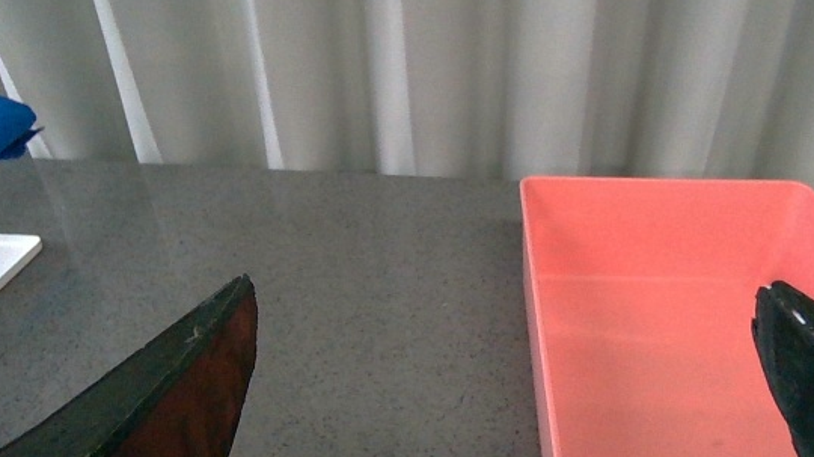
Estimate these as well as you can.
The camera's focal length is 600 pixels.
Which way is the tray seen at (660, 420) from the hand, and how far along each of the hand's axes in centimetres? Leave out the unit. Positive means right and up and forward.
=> 14.2, -29.9, 19.9
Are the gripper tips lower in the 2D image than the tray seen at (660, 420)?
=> no
